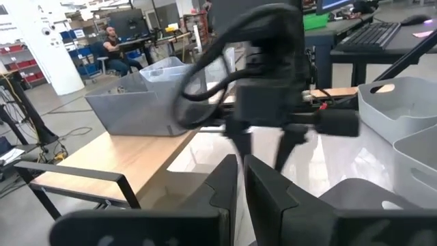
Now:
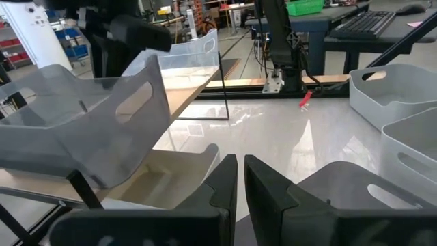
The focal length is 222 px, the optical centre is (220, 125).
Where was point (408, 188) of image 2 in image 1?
[424, 203]
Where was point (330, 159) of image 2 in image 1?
[344, 174]
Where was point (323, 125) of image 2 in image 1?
[334, 139]
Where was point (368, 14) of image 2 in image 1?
[372, 26]
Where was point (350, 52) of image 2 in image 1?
[357, 63]
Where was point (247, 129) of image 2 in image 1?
[260, 145]
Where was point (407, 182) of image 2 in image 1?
[422, 197]
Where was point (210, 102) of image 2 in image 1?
hidden
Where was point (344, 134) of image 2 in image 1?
[356, 149]
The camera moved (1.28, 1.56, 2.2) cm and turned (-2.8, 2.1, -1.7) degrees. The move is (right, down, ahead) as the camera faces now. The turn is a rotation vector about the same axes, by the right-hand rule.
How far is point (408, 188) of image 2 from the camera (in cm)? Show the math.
Same point in image 1: (424, 203)
Lens distortion: small
With the camera's turn undone = (424, 203) rotated by (2.8, -2.1, 1.7) degrees = (404, 194)
Shift in y = 194 - 188 = 6 px, too small to triangulate
Estimated depth ≈ 31.0 cm
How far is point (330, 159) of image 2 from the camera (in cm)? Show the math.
Same point in image 1: (344, 174)
Lens distortion: small
With the camera's turn undone = (344, 174) rotated by (2.8, -2.1, 1.7) degrees = (331, 165)
Shift in y = 165 - 159 = 6 px, too small to triangulate
Estimated depth ≈ 40.5 cm
